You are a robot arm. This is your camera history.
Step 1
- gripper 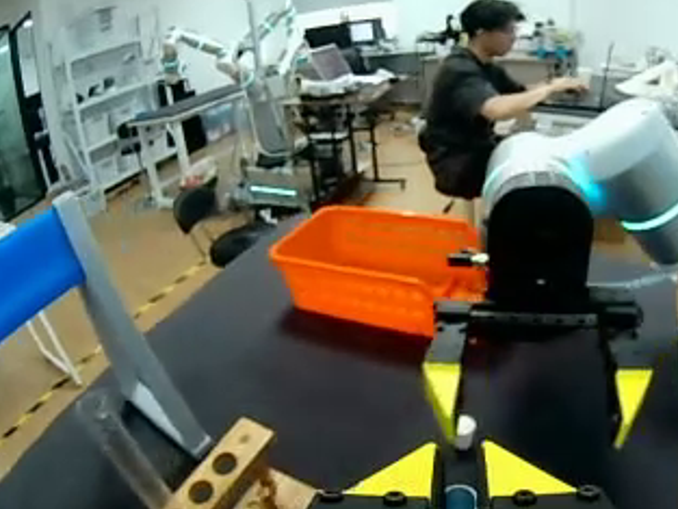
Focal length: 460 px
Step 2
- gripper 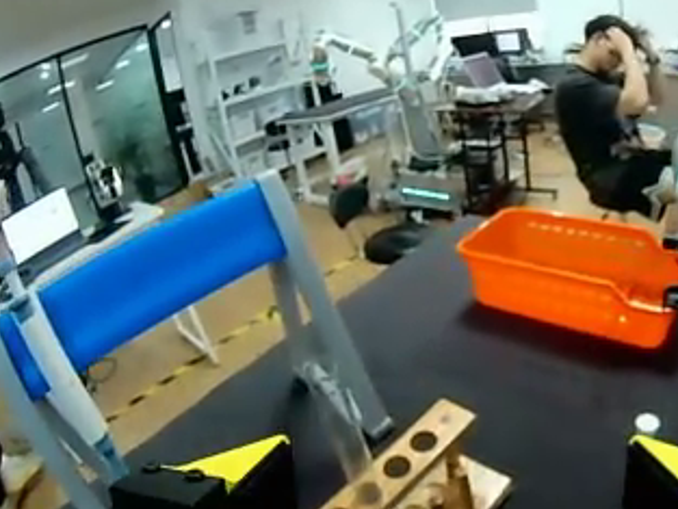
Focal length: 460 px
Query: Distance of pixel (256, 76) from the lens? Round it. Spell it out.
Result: four hundred seventy-two centimetres
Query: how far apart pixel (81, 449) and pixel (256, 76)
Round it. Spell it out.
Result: four hundred eighty-six centimetres
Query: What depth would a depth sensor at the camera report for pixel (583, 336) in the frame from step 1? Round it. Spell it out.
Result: forty-eight centimetres
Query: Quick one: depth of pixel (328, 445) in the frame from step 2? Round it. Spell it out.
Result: forty-six centimetres
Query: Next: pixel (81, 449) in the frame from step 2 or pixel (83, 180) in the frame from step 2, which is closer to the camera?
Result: pixel (81, 449) in the frame from step 2
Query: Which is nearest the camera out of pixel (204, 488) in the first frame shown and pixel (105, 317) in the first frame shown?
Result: pixel (204, 488) in the first frame shown
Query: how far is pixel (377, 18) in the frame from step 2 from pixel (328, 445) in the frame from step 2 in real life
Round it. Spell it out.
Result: five hundred ninety-seven centimetres
